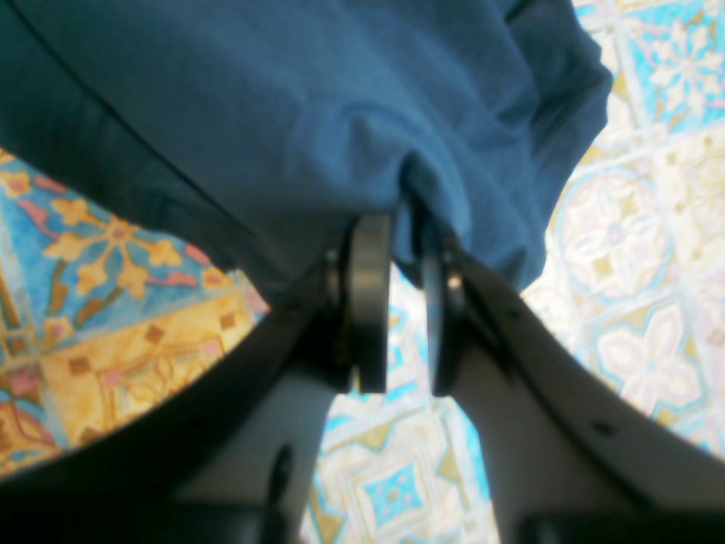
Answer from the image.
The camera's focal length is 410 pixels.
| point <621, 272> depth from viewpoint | 24.9 centimetres |
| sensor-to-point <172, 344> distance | 21.0 centimetres |
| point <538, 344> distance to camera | 7.1 centimetres |
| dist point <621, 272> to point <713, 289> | 7.5 centimetres |
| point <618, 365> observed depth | 24.7 centimetres |
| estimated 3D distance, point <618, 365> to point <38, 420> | 31.2 centimetres |
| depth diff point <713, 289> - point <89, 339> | 5.5 centimetres |
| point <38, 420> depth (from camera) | 20.0 centimetres |
